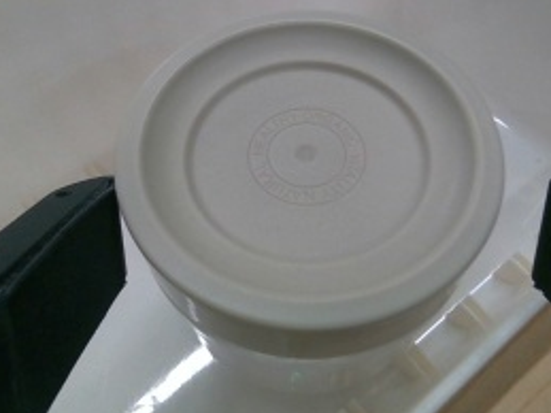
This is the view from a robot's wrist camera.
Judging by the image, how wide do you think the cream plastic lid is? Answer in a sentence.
It's about 2.8 inches across.
